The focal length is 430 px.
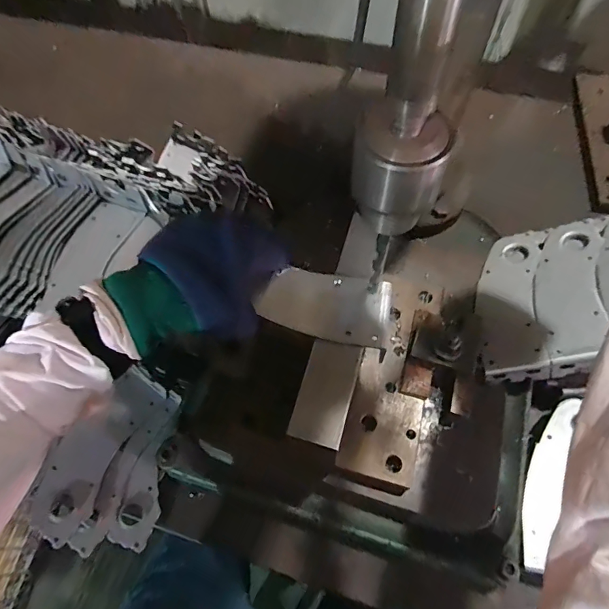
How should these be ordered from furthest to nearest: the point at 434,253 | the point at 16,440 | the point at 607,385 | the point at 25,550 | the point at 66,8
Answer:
the point at 66,8, the point at 25,550, the point at 434,253, the point at 16,440, the point at 607,385

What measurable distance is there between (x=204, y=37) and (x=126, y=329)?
118.3 centimetres

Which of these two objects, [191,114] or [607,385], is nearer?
[607,385]

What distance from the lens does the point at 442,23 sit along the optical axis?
167mm

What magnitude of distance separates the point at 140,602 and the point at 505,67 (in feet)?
4.330

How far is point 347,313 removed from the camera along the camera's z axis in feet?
1.170

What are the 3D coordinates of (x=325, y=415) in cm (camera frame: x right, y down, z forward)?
(1.5, 8.3, 32.1)

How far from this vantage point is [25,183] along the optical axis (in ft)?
1.546

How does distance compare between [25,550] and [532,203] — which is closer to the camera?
[532,203]

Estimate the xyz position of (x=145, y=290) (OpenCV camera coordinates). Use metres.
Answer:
(-0.120, -0.011, 0.325)

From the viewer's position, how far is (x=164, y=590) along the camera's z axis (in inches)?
22.35

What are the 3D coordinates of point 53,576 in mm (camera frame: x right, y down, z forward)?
(-637, 692, 1094)

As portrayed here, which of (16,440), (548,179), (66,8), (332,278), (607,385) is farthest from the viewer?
(66,8)

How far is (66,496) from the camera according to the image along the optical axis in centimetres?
42.8

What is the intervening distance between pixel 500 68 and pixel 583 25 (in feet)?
0.596

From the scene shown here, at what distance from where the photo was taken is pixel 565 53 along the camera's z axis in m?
1.005

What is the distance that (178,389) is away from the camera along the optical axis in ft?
1.623

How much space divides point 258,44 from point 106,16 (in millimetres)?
567

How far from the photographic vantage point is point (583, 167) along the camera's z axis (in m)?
0.695

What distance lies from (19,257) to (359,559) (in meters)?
0.458

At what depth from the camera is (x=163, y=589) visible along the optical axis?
56.8cm

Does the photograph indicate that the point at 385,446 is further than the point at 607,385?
Yes

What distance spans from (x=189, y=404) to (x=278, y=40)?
1131 millimetres
